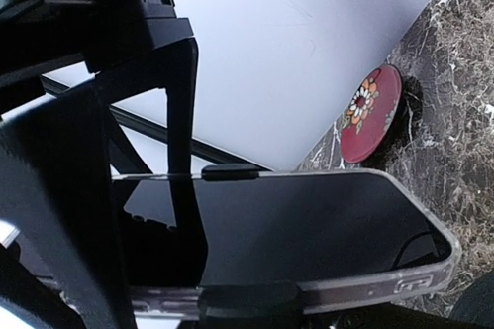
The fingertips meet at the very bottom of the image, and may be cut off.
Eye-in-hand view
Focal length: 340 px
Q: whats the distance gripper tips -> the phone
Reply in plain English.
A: Measured at the fingertips, my distance to the phone is 40 mm.
